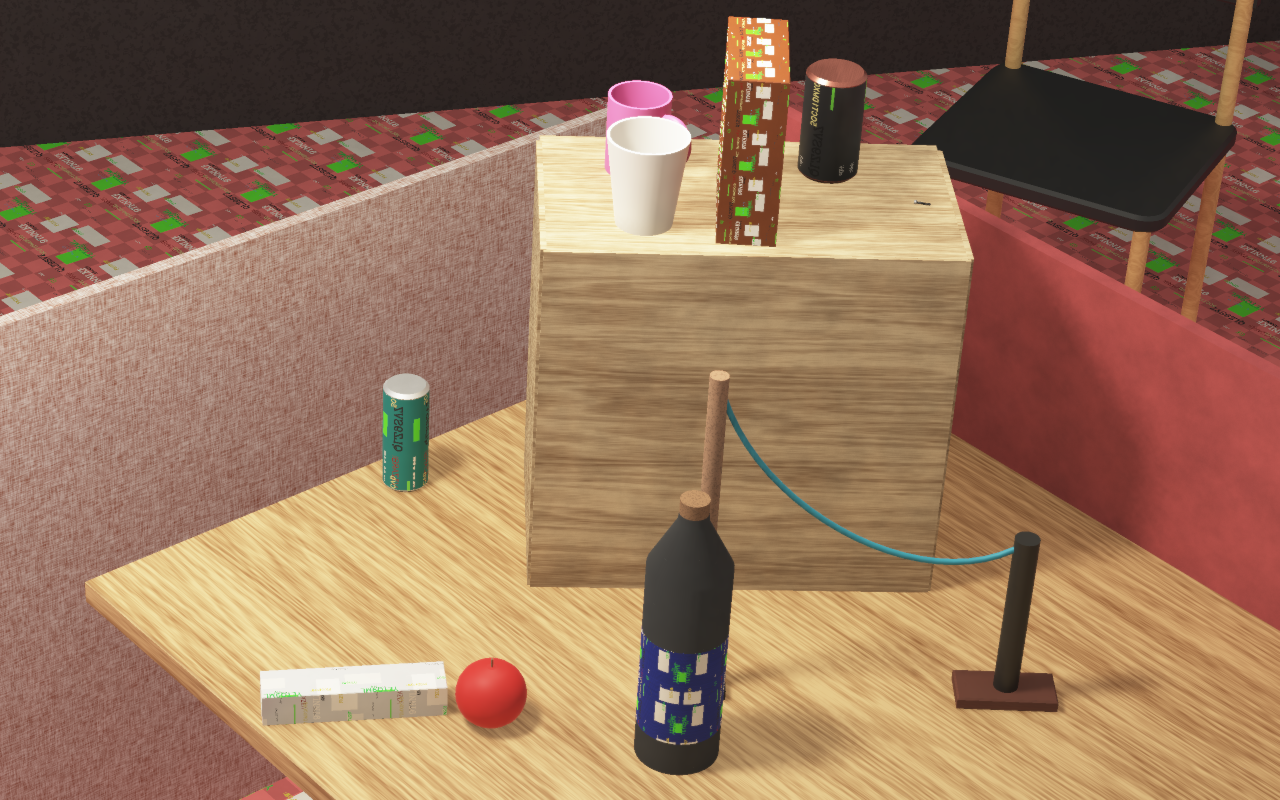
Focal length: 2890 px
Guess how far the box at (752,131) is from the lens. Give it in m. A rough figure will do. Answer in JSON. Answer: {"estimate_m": 2.9}
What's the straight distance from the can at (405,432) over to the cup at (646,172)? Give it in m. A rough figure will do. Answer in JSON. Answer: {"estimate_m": 0.5}
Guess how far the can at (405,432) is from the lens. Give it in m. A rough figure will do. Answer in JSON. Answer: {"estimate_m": 3.3}
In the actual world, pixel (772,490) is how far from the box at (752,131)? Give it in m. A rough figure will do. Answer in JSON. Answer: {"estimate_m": 0.4}
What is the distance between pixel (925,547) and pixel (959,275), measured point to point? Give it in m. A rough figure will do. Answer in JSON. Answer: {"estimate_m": 0.3}
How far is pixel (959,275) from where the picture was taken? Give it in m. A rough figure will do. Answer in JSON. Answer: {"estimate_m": 3.0}
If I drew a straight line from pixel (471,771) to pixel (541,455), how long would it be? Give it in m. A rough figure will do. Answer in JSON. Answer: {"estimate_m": 0.4}
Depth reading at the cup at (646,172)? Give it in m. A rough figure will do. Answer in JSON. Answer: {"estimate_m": 3.0}
